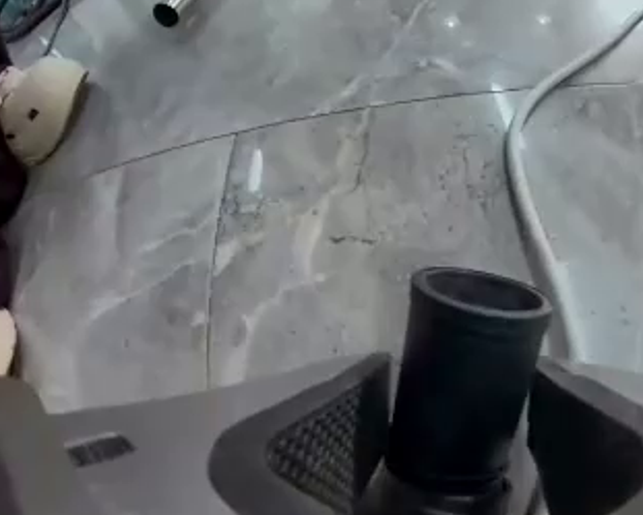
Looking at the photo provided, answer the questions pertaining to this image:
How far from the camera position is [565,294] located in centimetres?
10.6

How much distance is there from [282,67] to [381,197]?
13.9 centimetres

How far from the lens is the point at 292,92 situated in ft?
0.662

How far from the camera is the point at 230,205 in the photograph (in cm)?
18.7

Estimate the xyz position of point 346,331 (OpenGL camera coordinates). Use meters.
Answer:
(0.010, -0.032, -0.141)

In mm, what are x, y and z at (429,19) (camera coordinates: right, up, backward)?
(66, 178, -186)

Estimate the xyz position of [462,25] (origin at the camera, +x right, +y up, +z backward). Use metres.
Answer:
(0.088, 0.168, -0.173)

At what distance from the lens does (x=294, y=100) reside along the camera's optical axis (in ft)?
0.649

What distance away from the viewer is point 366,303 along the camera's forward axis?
141 millimetres

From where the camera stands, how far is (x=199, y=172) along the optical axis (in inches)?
8.12

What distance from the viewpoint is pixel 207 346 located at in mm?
166

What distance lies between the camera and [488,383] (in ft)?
0.224

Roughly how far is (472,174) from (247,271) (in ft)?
0.405

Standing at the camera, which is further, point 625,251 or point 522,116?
point 522,116

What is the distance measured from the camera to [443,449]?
76mm

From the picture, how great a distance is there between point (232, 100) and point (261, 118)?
0.038 meters

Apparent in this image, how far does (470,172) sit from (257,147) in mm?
128

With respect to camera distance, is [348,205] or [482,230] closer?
[482,230]

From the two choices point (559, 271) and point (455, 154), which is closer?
point (559, 271)

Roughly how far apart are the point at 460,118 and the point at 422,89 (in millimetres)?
33

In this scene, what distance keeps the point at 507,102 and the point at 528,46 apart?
60 millimetres
